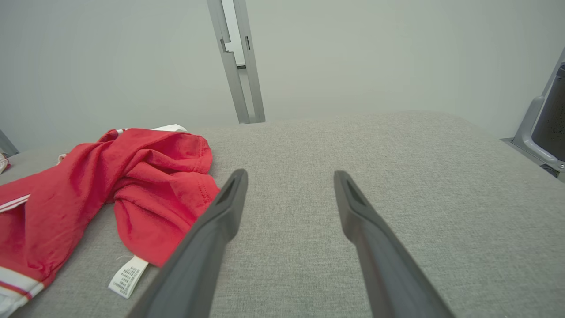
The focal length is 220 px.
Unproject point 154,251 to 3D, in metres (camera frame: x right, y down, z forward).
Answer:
(-0.116, 0.085, 0.196)

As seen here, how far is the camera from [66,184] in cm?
21.9

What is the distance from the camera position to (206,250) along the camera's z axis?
66 millimetres

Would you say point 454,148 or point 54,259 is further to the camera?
point 454,148

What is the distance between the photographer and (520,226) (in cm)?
18.8

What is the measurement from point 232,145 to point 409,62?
0.608 m

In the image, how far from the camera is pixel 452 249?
17.9cm

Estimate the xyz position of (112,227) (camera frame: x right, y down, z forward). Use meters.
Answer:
(-0.187, 0.076, 0.234)

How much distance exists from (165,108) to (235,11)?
1.283ft

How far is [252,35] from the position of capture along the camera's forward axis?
0.611m

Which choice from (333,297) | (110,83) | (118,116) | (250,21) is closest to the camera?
(333,297)

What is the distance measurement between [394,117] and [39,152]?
2.467ft

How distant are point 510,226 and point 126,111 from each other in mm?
970

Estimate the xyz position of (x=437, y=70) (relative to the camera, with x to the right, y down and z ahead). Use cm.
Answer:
(47.9, -27.2, 65.9)

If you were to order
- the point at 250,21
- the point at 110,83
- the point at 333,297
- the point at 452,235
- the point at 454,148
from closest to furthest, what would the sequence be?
the point at 333,297 < the point at 452,235 < the point at 454,148 < the point at 250,21 < the point at 110,83

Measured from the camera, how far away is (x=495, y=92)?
0.698 metres

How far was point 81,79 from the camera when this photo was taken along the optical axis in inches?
27.21

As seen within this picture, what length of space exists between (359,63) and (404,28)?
0.144 meters

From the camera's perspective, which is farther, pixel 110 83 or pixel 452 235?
pixel 110 83

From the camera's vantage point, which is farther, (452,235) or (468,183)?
(468,183)

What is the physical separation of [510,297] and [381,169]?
0.516 feet

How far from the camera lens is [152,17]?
23.41 inches

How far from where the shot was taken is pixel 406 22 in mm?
587
